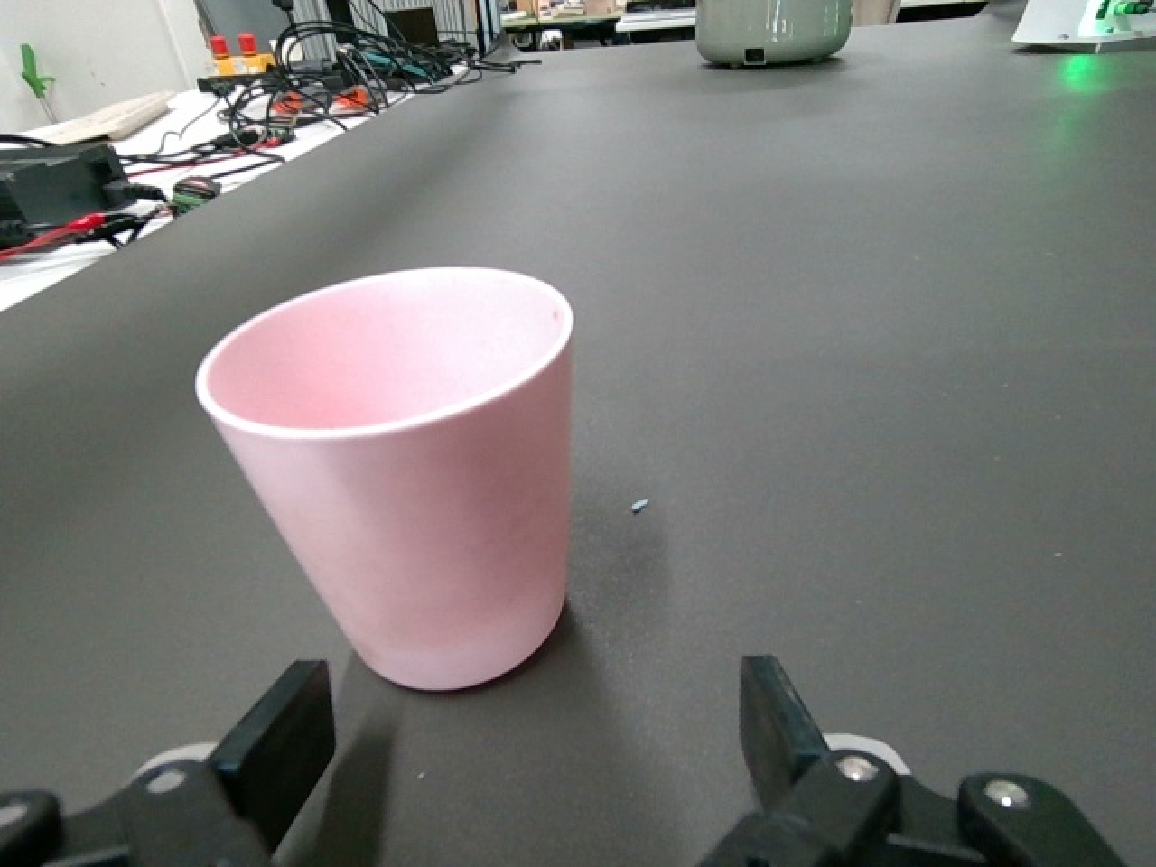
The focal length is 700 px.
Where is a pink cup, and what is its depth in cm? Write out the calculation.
Pixel: (391, 407)
Edge pixels: (381, 674), (385, 274)
Apparent size = √((385 − 381)² + (674 − 274)²) = 400 px
Real size ≈ 9.7 cm
Depth = focal length × real size / apparent size = 700 × 9.7 / 400 = 17.0 cm
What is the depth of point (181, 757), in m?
0.112
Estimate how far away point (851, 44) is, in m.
1.263
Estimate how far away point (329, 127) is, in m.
0.998
